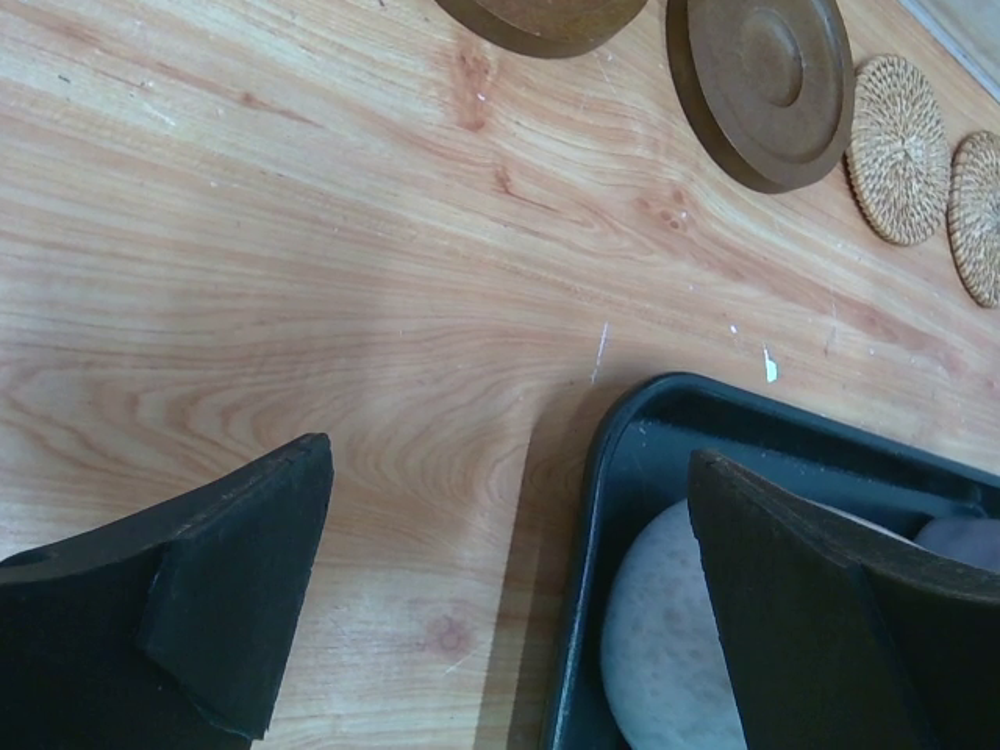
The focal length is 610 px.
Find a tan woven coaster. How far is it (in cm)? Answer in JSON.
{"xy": [897, 152], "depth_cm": 30.6}
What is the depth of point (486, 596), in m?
0.187
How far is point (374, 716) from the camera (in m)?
0.168
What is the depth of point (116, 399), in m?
0.139
